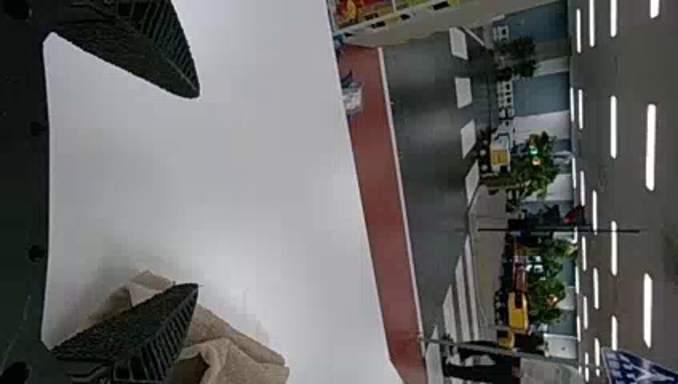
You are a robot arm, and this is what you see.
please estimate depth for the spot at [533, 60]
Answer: about 12.08 metres
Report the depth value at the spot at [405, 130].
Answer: about 3.73 metres
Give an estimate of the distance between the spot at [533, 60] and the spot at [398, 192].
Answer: about 11.60 metres
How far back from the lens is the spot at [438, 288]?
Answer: about 4.43 metres
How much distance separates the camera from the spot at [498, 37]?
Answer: about 12.41 metres
